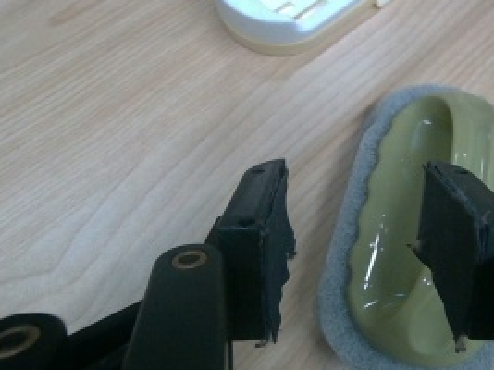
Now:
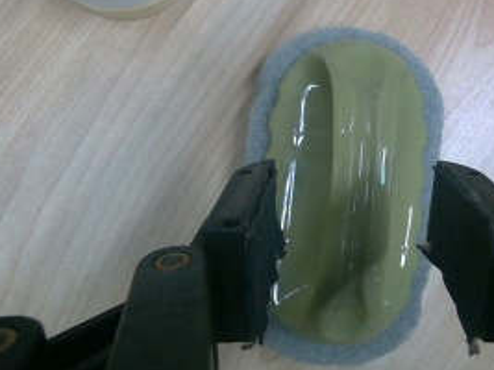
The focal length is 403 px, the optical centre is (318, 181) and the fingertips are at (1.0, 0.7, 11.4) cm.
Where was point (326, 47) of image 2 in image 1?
[440, 93]
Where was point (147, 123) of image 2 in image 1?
[263, 135]
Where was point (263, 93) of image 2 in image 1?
[376, 124]
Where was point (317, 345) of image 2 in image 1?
[391, 365]
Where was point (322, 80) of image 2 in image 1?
[436, 118]
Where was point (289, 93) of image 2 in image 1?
[401, 126]
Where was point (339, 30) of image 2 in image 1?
[447, 88]
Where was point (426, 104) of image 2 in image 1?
out of view
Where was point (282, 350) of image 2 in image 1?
[354, 364]
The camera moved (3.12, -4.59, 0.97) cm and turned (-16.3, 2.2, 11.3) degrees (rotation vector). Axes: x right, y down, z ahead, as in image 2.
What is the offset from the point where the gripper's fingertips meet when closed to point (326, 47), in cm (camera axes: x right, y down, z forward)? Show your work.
Match in image 1: (440, 93)
Lens distortion: small
Corrected for the turn = (440, 93) rotated by (16.3, -2.2, -11.3) degrees = (403, -61)
Disparity in y = -61 - 47 = -108 px
Pixels from centre = -61 - 181 = -242 px
Depth = (focal length · move down - pixels from centre · move ahead) / disparity = (403 · (-4.59) - (-242) · 0.97) / (-108) = (-1849.77 - (-234.74)) / (-108) = -1615.03 / (-108) = 15.0 cm
Right of the camera = (x - centre x) · depth / focal length = (326 - 318) · 15.0 / 403 = 0.3 cm
Down from the camera = (y - centre y) · depth / focal length = (47 - 181) · 15.0 / 403 = -5.0 cm
From the fingertips = (right, down, depth) - fingertips = (0.3, -5.0, 15.0) - (1.0, 0.7, 11.4) = (-0.7, -5.7, 3.6) cm
Between the fingers? no
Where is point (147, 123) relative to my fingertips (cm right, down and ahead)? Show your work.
Match in image 1: (263, 135)
Lens distortion: small
Corrected for the turn = (263, 135) rotated by (16.3, -2.2, -11.3) degrees = (222, 26)
Disparity in y = 26 - 123 = -97 px
Pixels from centre = 26 - 181 = -155 px
Depth = (focal length · move down - pixels from centre · move ahead) / disparity = (403 · (-4.59) - (-155) · 0.97) / (-97) = (-1849.77 - (-150.35)) / (-97) = -1699.42 / (-97) = 17.5 cm
Right of the camera = (x - centre x) · depth / focal length = (147 - 318) · 17.5 / 403 = -7.4 cm
Down from the camera = (y - centre y) · depth / focal length = (123 - 181) · 17.5 / 403 = -2.5 cm
From the fingertips = (right, down, depth) - fingertips = (-7.4, -2.5, 17.5) - (1.0, 0.7, 11.4) = (-8.4, -3.2, 6.1) cm
Between the fingers? no
